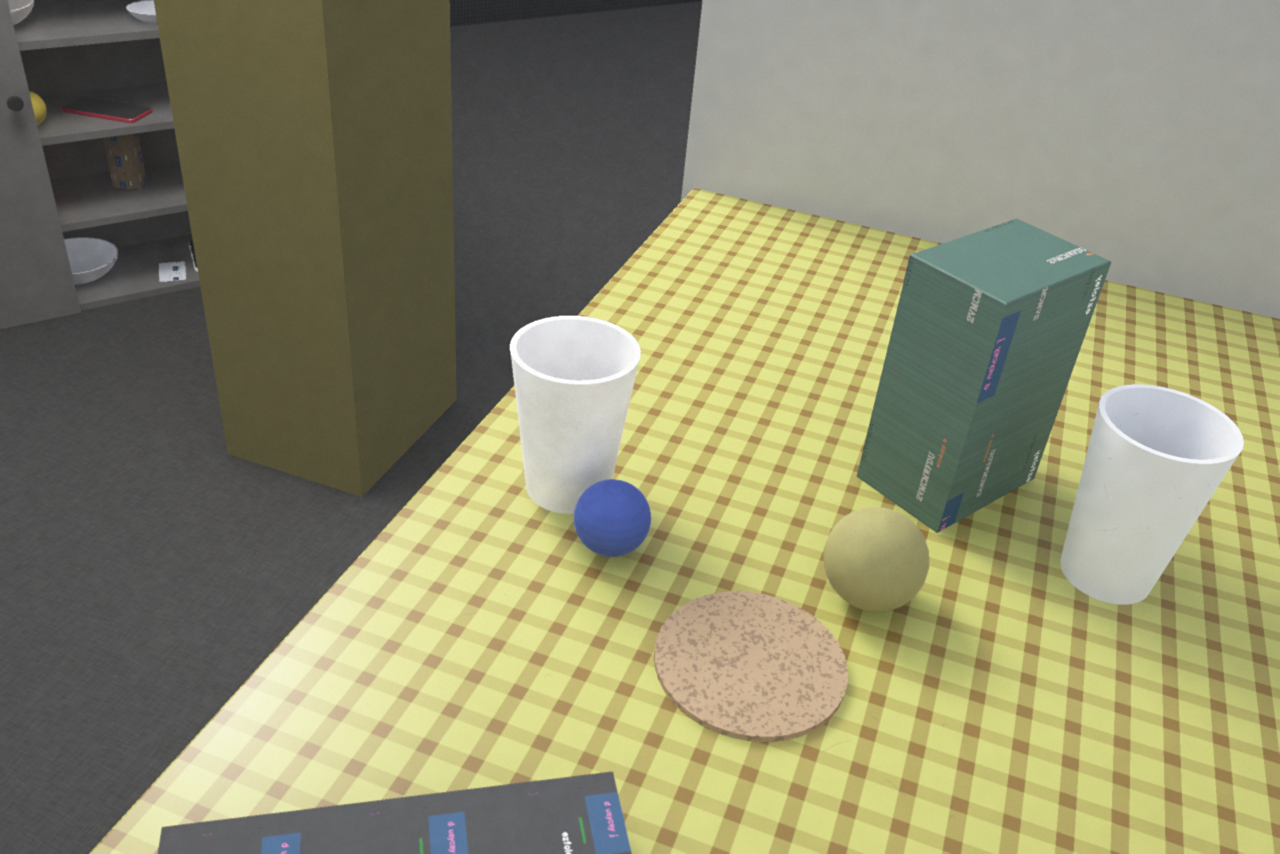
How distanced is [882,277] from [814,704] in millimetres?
485

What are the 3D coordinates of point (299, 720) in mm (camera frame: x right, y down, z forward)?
(-156, 135, 513)

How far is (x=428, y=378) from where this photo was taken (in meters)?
2.01

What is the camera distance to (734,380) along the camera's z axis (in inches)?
30.81

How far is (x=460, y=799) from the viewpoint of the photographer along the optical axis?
0.45 m

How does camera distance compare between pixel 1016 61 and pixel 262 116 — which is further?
pixel 262 116

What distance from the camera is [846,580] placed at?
1.895ft

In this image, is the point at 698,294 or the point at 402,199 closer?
the point at 698,294

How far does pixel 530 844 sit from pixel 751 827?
0.10 m

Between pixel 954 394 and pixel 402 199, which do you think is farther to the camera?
pixel 402 199

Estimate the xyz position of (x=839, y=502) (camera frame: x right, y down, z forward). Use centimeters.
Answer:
(12.1, 4.6, 67.8)

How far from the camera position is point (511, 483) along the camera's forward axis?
66.8cm

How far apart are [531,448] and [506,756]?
183 mm

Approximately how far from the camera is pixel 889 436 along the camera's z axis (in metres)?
0.67

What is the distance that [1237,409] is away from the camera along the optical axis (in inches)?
31.68

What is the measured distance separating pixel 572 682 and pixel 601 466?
13.6 cm

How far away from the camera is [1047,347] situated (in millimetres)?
628
